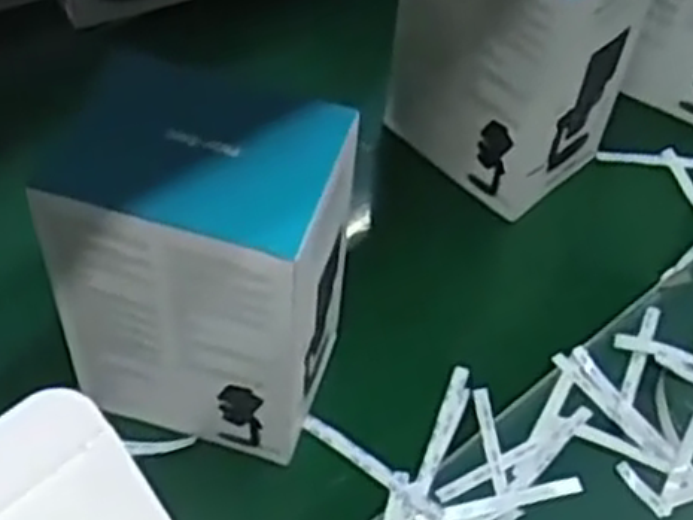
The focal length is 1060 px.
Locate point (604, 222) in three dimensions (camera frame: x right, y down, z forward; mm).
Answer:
(276, -40, 1129)

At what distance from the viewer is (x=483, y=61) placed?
780 millimetres

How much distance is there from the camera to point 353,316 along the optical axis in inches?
38.91

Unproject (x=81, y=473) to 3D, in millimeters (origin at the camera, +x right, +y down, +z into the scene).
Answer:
(-91, 73, 366)

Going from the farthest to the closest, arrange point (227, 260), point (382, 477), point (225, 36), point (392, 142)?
point (225, 36) > point (392, 142) > point (382, 477) > point (227, 260)

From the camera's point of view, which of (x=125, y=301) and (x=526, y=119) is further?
(x=526, y=119)

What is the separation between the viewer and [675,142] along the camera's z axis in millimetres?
922

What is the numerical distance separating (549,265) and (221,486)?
512 millimetres

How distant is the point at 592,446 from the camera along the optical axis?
0.725 m

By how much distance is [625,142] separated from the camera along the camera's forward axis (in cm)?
91.9

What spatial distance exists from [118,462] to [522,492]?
396mm

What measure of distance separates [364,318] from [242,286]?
43.4cm

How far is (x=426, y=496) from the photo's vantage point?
69.4 centimetres

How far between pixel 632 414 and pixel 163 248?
37.3cm

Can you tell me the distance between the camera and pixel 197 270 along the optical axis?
0.563 m

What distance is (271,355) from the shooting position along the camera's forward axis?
1.990 feet

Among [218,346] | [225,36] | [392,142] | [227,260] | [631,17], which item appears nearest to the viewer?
[227,260]

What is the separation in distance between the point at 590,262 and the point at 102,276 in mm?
691

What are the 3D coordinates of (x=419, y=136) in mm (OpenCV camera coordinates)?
(61, -103, 891)

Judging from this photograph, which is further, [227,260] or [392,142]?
[392,142]

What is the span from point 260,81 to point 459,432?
0.488m

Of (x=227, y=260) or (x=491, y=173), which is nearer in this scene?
(x=227, y=260)

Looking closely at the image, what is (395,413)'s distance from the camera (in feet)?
3.287
